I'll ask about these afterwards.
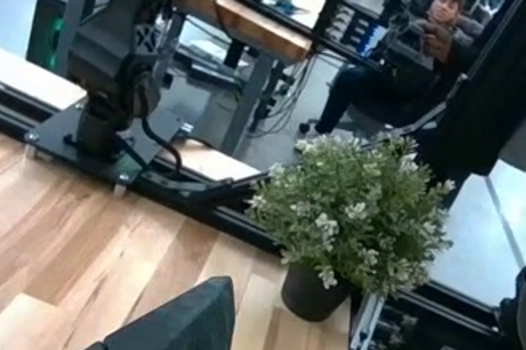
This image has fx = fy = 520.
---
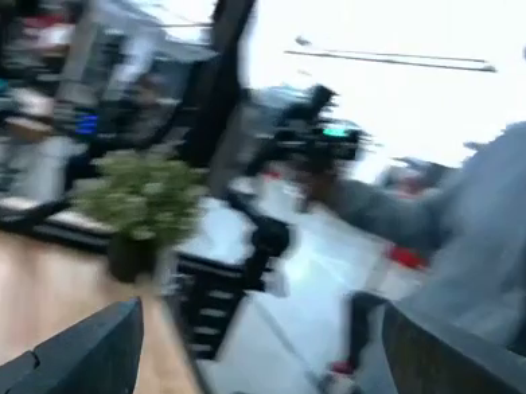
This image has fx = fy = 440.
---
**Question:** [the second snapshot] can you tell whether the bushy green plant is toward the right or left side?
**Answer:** Left.

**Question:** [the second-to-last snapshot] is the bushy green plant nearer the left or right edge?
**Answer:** Right.

